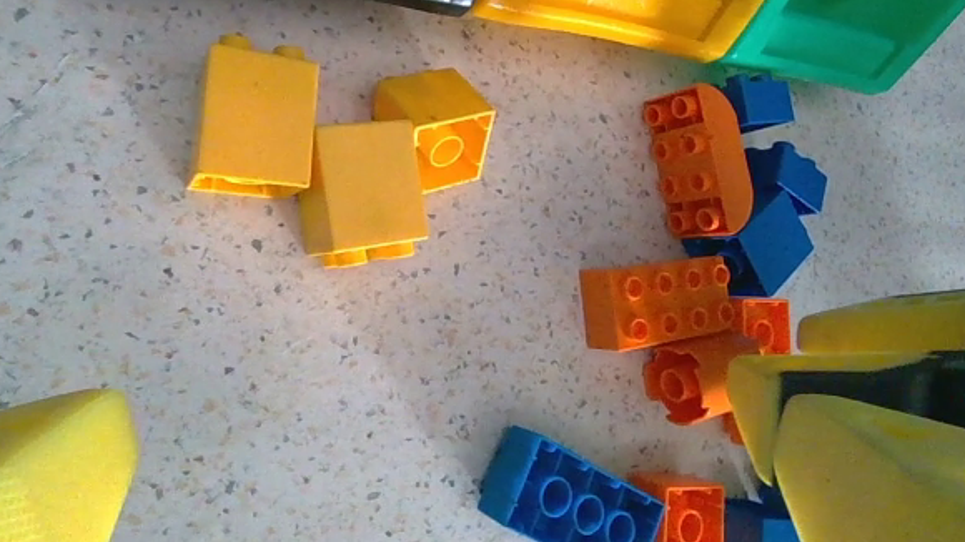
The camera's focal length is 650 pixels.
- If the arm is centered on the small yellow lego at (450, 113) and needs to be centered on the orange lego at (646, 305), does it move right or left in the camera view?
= right
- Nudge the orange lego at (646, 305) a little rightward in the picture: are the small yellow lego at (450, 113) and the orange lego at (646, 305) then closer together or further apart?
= further apart
